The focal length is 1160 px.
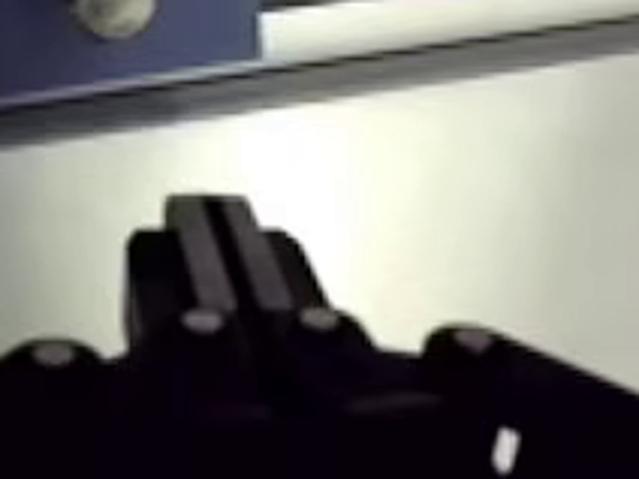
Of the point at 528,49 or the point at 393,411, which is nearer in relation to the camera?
the point at 393,411

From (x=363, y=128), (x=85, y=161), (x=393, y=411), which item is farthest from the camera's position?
(x=363, y=128)

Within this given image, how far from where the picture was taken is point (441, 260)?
0.404 m

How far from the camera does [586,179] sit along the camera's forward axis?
0.405 metres

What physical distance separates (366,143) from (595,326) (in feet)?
0.447

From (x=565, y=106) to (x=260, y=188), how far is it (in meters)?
0.108

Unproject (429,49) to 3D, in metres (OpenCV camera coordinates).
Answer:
(0.037, -0.060, 0.372)

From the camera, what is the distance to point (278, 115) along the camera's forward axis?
35.5 cm

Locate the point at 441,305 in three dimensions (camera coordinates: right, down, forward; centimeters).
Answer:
(4.4, 2.4, 41.4)

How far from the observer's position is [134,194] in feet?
1.162

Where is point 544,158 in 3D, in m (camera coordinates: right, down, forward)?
(0.078, -0.026, 0.394)

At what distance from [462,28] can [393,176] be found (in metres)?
0.053

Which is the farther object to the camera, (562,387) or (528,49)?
(528,49)

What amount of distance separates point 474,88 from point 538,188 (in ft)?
0.161

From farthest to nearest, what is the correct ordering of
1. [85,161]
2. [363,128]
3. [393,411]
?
[363,128] → [85,161] → [393,411]

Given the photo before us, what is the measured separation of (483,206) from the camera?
397 mm

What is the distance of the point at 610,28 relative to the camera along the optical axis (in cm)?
38.6

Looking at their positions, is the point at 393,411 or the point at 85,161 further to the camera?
the point at 85,161

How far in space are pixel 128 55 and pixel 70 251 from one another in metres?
0.109

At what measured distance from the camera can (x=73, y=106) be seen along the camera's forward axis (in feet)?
1.124

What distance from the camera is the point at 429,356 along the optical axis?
14.1cm

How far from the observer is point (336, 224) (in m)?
0.382

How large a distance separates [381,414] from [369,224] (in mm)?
270
